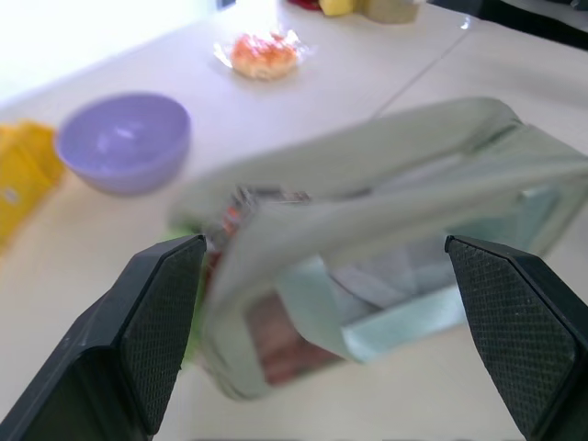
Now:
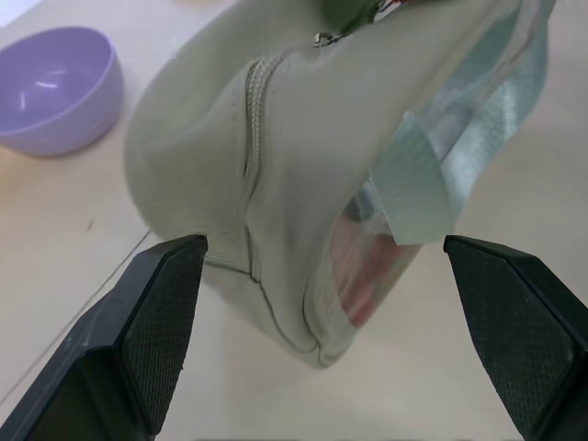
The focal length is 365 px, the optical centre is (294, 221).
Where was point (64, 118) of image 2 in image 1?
[144, 170]
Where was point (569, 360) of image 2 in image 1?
on the gripper
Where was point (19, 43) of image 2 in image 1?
[112, 100]
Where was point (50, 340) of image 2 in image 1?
hidden
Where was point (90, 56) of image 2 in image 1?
[166, 121]
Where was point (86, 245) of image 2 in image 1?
hidden
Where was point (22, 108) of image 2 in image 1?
[99, 150]
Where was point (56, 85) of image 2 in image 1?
[130, 137]
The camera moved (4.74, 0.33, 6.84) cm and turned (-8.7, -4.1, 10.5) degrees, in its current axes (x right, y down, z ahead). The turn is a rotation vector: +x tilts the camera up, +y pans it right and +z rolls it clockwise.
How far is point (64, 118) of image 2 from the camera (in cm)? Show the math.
In image 1: (144, 170)
Lens distortion: small
Corrected for the turn = (144, 170) rotated by (8.7, 4.1, -10.5) degrees = (158, 141)
Shift in x = 158 − 64 = 94 px
Pixels from centre = 158 − 294 = -136 px
Depth = (focal length × move right − pixels from centre × move ahead) / shift = (365 × 4.74 − (-136) × 6.84) / 94 = (1730.1 − (-930.24)) / 94 = 2660.34 / 94 = 28.3 cm
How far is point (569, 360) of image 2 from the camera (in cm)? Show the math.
In image 1: it moves with the camera, so can't triangulate
Estimated depth ≈ 5.9 cm
